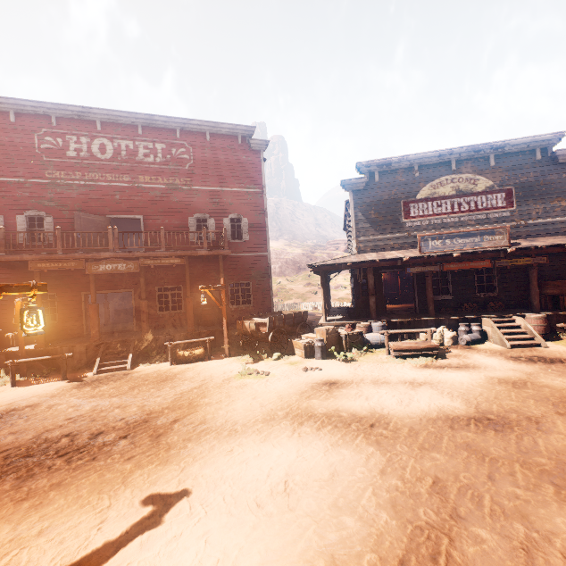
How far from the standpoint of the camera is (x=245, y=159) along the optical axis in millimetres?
17813

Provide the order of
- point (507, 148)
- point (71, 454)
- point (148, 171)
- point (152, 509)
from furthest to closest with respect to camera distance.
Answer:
point (148, 171) > point (507, 148) > point (71, 454) > point (152, 509)

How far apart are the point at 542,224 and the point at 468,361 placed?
8989 millimetres

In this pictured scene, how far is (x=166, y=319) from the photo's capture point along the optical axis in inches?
629

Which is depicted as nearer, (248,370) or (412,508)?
(412,508)

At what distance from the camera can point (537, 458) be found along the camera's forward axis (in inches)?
166

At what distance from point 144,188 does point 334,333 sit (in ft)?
42.6

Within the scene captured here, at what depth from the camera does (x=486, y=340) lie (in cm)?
1164

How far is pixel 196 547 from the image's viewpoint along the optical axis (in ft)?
10.1

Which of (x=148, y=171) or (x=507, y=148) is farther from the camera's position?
(x=148, y=171)

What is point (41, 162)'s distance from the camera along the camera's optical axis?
14.4 m

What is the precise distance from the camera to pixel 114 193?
607 inches

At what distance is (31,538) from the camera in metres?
3.38

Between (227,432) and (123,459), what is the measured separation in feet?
5.90

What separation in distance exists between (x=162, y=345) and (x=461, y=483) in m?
12.3

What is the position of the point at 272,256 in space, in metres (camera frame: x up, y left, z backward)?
(5.44, 2.13, -59.01)

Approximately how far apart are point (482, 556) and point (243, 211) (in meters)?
17.0

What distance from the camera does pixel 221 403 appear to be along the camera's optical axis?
7169mm

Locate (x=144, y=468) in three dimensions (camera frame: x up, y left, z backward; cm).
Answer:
(-303, 227, -465)

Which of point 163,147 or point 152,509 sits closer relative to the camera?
point 152,509

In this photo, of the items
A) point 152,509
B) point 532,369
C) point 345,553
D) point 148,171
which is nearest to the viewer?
point 345,553

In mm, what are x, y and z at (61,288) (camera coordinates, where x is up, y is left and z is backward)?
(-293, 11264, -14461)

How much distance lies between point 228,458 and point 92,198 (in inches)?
617
